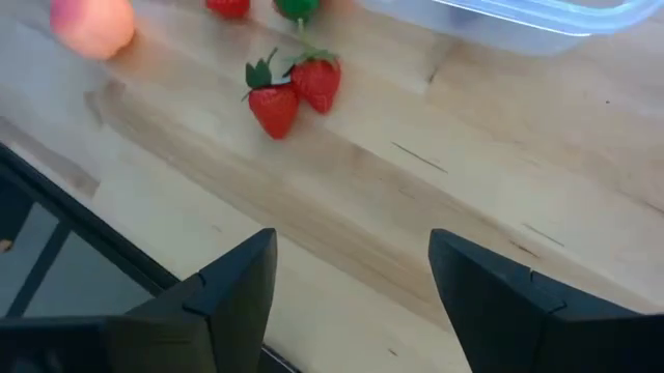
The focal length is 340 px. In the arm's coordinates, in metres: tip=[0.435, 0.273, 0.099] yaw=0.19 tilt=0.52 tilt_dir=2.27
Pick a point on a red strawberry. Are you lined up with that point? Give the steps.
Red strawberry: at (316, 73)
Going straight down, the gripper lands at: (393, 232)
Error right in the image: about -0.042 m
Error up in the image: about 0.097 m
Image right, in the arm's axes = (cos(yaw), sin(yaw)) = (cos(0.19), sin(0.19)) = (0.982, 0.189)
Image up, in the arm's axes = (-sin(yaw), cos(yaw)) = (-0.189, 0.982)
Move = error right * image right + error up * image up = -0.042 * (0.982, 0.189) + 0.097 * (-0.189, 0.982) = (-0.060, 0.087) m
Goal = tip + move = (0.435, 0.273) + (-0.060, 0.087) = (0.375, 0.360) m
Length of the move = sqrt((-0.060)^2 + 0.087^2) = 0.106 m
Lined up (within 0.02 m)? 0.106 >= 0.02, so no
